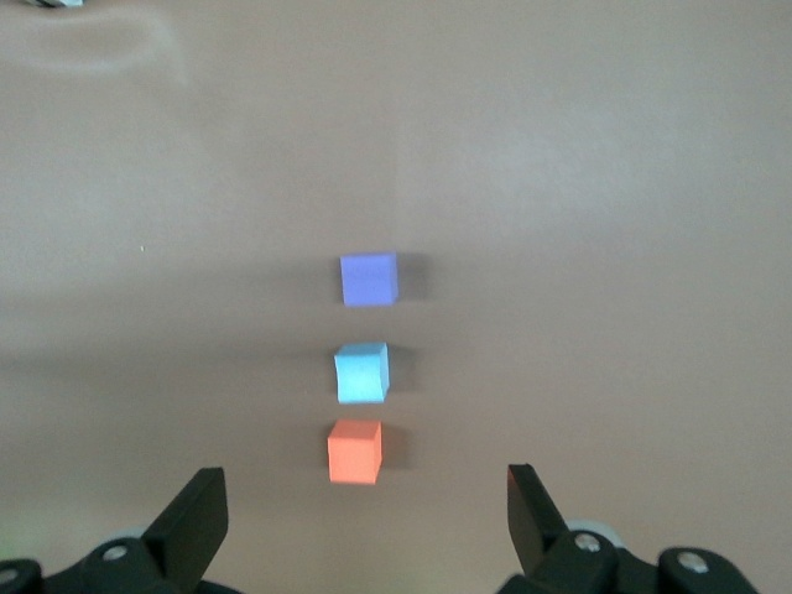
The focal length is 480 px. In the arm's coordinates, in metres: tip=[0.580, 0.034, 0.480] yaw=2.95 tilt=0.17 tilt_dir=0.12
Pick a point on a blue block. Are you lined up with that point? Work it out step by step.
Blue block: at (361, 364)
Spot straight below the gripper: (446, 282)
Error right in the picture ≈ -0.104 m
Error up in the picture ≈ -0.096 m
Picture right, in the arm's axes = (cos(yaw), sin(yaw)) = (cos(2.95), sin(2.95)) = (-0.982, 0.190)
Picture up, in the arm's axes = (-sin(yaw), cos(yaw)) = (-0.190, -0.982)
Move = error right · picture right + error up · picture up = -0.104 · (-0.982, 0.190) + (-0.096) · (-0.190, -0.982) = (0.120, 0.075) m
New position = tip + move = (0.580, 0.034) + (0.120, 0.075) = (0.700, 0.109) m
Length of the move = √(0.120² + 0.075²) = 0.142 m
Lined up (within 0.02 m)? 0.142 ≥ 0.02, so no
